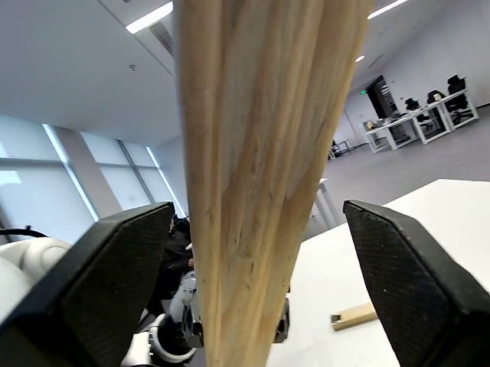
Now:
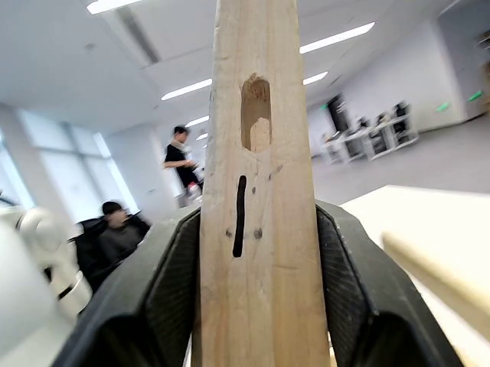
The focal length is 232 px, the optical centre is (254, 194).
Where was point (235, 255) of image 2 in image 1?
moved
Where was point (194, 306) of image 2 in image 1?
on the gripper
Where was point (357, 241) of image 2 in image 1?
on the gripper
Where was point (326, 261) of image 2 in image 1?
on the gripper
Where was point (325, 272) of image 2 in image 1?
on the gripper
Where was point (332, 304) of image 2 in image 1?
on the gripper
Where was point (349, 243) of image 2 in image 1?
on the gripper
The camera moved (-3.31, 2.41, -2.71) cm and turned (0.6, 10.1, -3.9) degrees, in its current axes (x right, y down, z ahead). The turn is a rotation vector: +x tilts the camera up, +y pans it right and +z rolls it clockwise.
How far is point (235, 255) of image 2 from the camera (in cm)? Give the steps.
Match in image 1: it moved, so can't triangulate
Depth ~ 7.3 cm
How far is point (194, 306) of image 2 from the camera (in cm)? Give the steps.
Match in image 1: it moves with the camera, so can't triangulate
Depth ~ 7.2 cm
